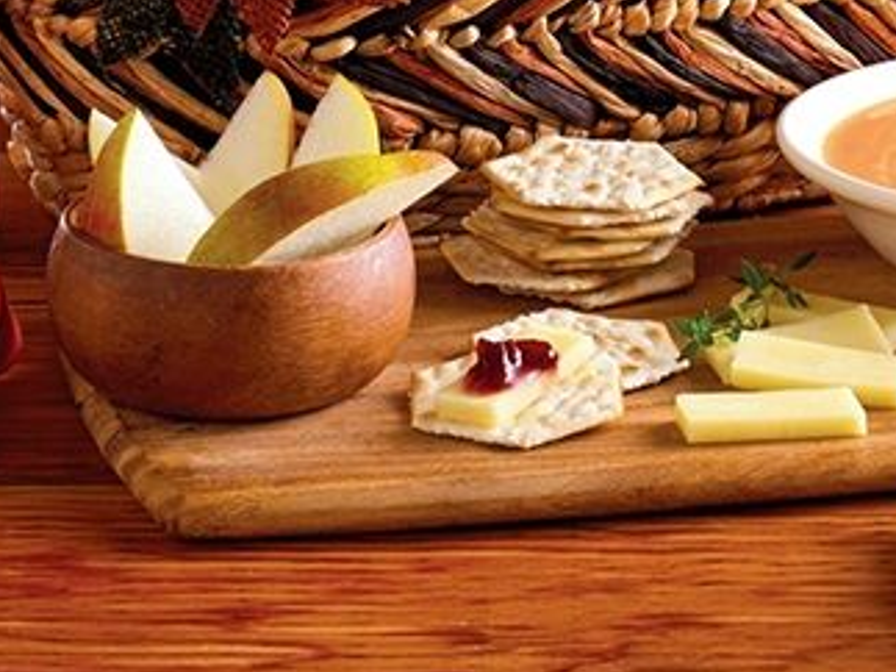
pixel (31, 379) z-depth (meters): 1.31
depth of the wooden bowl at pixel (231, 326) (meters): 1.22
pixel (783, 48) depth (from camera) (meters): 1.41
pixel (753, 184) depth value (meters): 1.42
3D dist pixel (31, 379) to the wooden bowl at pixel (231, 326) (meters): 0.11
pixel (148, 351) observed depth (meters): 1.23
3D dist pixel (753, 184) to pixel (783, 48) (meters): 0.05
